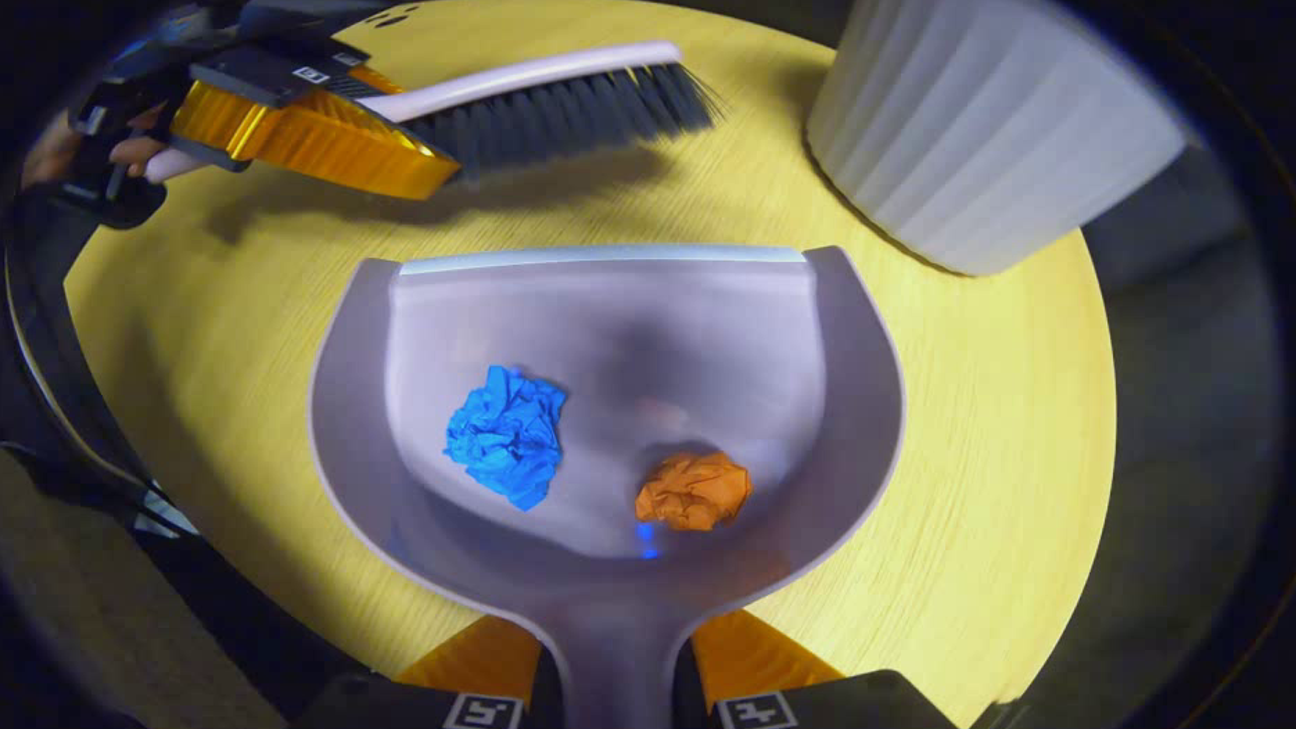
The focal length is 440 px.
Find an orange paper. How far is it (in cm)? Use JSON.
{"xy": [693, 489], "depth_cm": 15.3}
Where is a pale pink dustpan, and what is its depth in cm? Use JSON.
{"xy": [613, 343], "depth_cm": 17.5}
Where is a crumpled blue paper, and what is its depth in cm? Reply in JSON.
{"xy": [506, 433], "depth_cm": 16.5}
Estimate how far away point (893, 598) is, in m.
0.17
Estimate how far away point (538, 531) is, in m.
0.16
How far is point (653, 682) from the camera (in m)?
0.09
